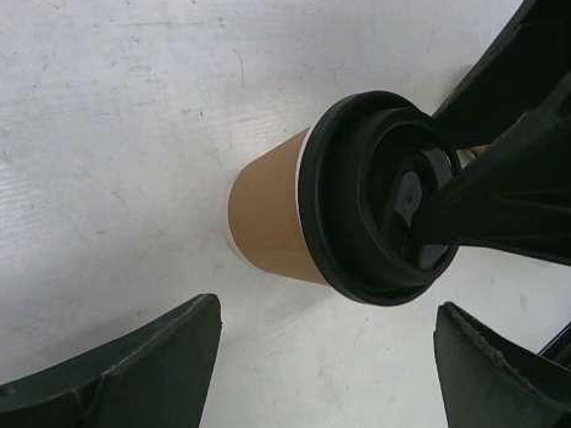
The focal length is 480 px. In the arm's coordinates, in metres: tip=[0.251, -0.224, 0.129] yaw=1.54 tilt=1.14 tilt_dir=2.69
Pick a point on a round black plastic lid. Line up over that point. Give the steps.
Round black plastic lid: pixel (338, 206)
Going straight down, the gripper lands at: (179, 304)
Error right in the image ≈ 0.016 m
Error up in the image ≈ 0.037 m
Image right, in the arm's axes = (cos(yaw), sin(yaw)) = (cos(1.54), sin(1.54)) = (0.031, 1.000)
Image up, in the arm's axes = (-sin(yaw), cos(yaw)) = (-1.000, 0.031)
Move = error right · image right + error up · image up = 0.016 · (0.031, 1.000) + 0.037 · (-1.000, 0.031) = (-0.037, 0.017) m
New position = tip + move = (0.251, -0.224) + (-0.037, 0.017) = (0.214, -0.207) m
Distance to move = √((-0.037)² + 0.017²) = 0.041 m
Lined up before the move (within 0.02 m)? 0.041 ≥ 0.02, so no
